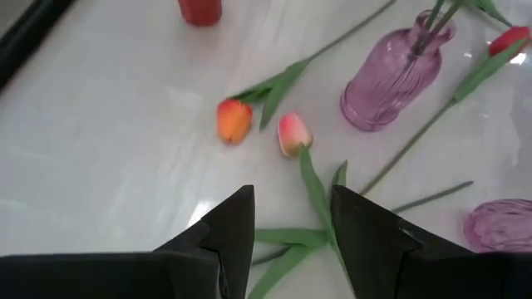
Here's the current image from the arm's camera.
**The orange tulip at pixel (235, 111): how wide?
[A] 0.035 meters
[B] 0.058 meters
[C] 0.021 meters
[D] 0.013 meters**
[A] 0.035 meters

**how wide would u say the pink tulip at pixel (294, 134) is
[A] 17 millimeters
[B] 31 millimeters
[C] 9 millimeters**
[B] 31 millimeters

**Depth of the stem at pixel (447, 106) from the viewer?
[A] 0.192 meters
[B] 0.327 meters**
[B] 0.327 meters

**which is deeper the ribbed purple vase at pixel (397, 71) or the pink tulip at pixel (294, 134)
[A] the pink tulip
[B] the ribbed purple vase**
[A] the pink tulip

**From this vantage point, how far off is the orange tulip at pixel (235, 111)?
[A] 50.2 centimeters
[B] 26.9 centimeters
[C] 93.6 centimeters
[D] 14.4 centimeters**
[B] 26.9 centimeters

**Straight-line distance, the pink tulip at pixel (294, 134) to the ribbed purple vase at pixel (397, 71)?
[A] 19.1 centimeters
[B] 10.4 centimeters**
[B] 10.4 centimeters

